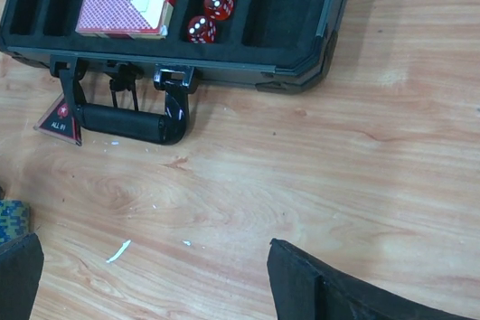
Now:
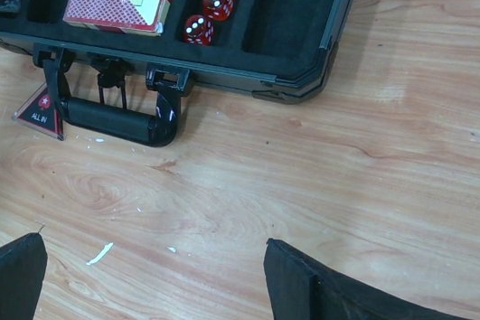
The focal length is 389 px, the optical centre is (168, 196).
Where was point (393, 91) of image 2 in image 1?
[396, 75]
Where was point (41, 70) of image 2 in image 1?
[58, 81]
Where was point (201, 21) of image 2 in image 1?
[202, 21]
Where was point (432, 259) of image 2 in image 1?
[445, 238]
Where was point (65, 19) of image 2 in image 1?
[77, 30]
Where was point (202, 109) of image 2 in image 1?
[210, 107]
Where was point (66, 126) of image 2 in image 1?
[83, 131]
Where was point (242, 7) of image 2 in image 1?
[241, 5]
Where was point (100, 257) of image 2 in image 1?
[119, 254]
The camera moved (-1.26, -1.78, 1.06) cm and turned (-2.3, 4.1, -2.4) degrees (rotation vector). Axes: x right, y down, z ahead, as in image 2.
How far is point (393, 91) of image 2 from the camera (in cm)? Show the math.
Match in image 1: (396, 75)
Lens distortion: small
Corrected for the turn = (396, 75) rotated by (2.3, -4.1, 2.4) degrees = (368, 72)
Shift in x = 368 − 393 = -25 px
Pixels from centre = 368 − 168 = 200 px
Depth = (focal length × move right − pixels from centre × move ahead) ÷ shift = (389 × (-1.26) − 200 × 1.06) ÷ (-25) = (-490.14 − 212) ÷ (-25) = -702.14 ÷ (-25) = 28.1 cm
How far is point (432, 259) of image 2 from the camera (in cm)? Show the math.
Match in image 1: (445, 238)
Lens distortion: small
Corrected for the turn = (445, 238) rotated by (2.3, -4.1, 2.4) degrees = (403, 231)
Shift in x = 403 − 432 = -29 px
Pixels from centre = 403 − 168 = 235 px
Depth = (focal length × move right − pixels from centre × move ahead) ÷ shift = (389 × (-1.26) − 235 × 1.06) ÷ (-29) = (-490.14 − 249.1) ÷ (-29) = -739.24 ÷ (-29) = 25.5 cm
